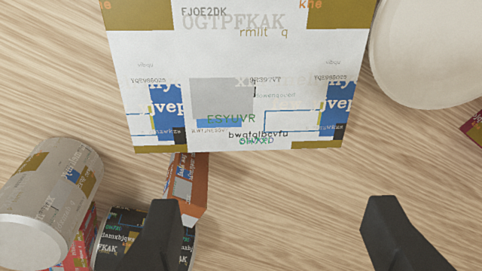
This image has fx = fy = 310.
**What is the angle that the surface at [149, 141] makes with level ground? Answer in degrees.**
0

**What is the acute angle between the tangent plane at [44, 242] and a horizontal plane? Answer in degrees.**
0

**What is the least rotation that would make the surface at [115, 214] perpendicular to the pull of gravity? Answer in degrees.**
79

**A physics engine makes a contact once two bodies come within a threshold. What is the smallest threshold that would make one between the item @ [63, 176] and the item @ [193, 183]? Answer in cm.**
7.5

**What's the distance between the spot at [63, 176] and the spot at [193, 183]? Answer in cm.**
11.9

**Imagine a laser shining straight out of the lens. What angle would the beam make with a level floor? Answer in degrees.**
55

